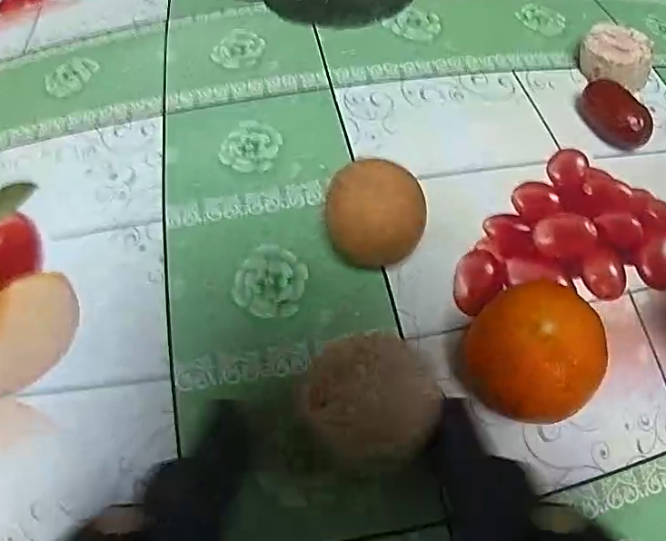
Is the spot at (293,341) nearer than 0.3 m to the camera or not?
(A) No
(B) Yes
(B)

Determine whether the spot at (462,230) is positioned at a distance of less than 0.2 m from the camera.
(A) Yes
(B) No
(A)

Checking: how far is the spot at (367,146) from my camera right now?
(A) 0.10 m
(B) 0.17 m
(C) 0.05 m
(B)

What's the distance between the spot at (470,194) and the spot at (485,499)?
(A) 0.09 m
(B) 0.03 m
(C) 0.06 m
(A)

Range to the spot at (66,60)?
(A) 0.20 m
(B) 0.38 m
(A)

